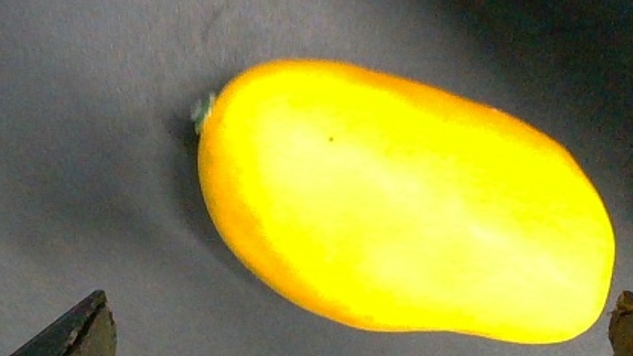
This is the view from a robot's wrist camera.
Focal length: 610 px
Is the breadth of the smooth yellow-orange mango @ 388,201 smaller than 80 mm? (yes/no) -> yes
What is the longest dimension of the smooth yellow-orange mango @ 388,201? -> roughly 9.8 cm
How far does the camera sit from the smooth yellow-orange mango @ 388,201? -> roughly 12.4 cm
